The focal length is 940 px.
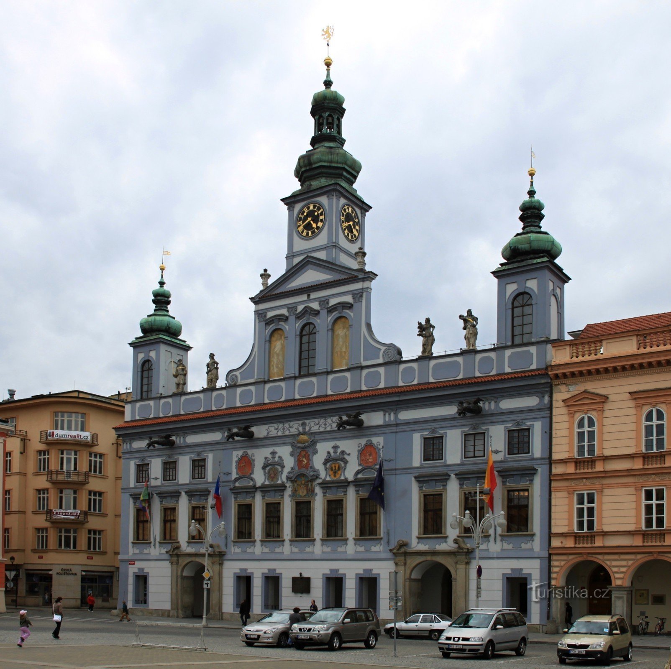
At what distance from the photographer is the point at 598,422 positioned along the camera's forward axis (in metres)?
41.2

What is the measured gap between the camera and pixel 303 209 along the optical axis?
55.4 m

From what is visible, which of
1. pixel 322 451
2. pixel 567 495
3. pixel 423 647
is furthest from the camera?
pixel 322 451

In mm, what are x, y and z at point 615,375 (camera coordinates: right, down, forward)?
(12207, 1796, 41188)

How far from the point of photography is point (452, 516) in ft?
144

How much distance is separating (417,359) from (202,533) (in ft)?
53.5

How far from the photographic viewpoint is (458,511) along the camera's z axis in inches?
1750

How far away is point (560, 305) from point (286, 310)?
15.6m

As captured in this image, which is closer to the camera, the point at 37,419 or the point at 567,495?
the point at 567,495

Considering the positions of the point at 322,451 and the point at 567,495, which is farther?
the point at 322,451

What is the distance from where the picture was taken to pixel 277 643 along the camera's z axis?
33906mm

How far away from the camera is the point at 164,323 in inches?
2431

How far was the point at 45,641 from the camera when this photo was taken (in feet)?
113

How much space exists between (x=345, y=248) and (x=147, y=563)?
71.6ft

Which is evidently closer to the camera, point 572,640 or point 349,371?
point 572,640

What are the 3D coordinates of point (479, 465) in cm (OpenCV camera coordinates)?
(673, 613, 4428)

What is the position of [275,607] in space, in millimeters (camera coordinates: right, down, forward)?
(-3188, 14519, 50188)

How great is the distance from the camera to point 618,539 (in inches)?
1574

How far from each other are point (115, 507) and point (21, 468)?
24.2ft

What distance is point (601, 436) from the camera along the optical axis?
4109 centimetres

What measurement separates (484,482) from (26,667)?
24.9m

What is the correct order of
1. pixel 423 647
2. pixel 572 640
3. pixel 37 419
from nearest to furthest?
pixel 572 640
pixel 423 647
pixel 37 419

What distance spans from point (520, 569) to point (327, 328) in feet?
54.2
